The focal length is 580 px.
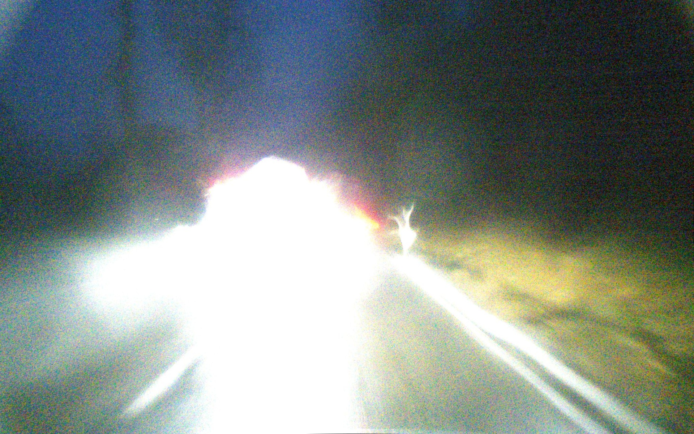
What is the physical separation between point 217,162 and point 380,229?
21.3 metres

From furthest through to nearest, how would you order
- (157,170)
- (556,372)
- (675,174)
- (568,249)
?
(157,170) → (568,249) → (675,174) → (556,372)

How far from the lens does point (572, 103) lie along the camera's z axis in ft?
69.8

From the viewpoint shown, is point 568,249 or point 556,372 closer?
point 556,372

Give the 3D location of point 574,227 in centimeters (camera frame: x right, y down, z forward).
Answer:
(489, 29, 1284)

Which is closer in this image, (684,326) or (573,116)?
(684,326)

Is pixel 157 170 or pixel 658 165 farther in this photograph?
pixel 157 170

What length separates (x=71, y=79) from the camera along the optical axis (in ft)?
75.1

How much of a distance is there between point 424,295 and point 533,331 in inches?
173

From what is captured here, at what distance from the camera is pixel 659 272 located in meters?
8.13

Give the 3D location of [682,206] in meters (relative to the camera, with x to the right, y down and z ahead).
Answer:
(5.20, -0.11, 9.18)

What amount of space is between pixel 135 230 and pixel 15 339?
19.1 meters

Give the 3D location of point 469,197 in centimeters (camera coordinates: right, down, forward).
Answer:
(520, -67, 2601)

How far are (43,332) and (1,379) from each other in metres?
2.23

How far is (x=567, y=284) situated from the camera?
974 centimetres

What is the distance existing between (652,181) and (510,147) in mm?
10777

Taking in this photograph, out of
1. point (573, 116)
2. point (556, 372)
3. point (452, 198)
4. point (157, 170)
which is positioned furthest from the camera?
point (452, 198)

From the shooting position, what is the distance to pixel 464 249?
1765cm

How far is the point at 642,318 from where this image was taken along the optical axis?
712 centimetres

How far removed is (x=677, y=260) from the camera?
829 centimetres

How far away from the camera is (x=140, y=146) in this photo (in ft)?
84.8

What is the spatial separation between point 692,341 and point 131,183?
24102 millimetres

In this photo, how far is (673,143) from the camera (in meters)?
11.7
